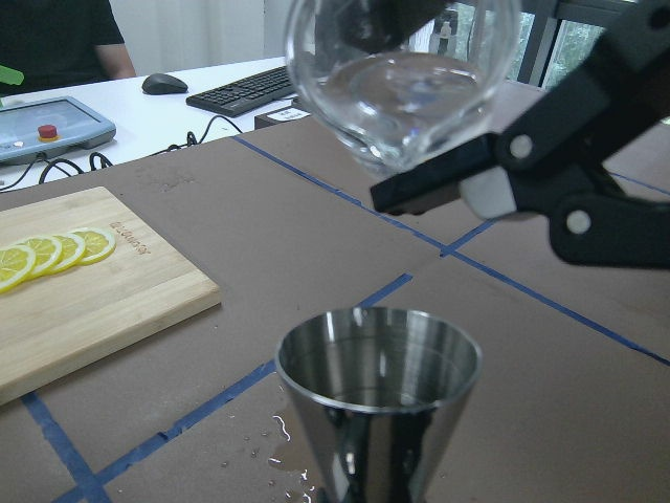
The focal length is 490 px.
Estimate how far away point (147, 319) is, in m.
0.39
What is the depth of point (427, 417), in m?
0.12
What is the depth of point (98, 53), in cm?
135.3
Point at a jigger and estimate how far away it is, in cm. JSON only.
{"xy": [380, 379], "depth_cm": 15.9}
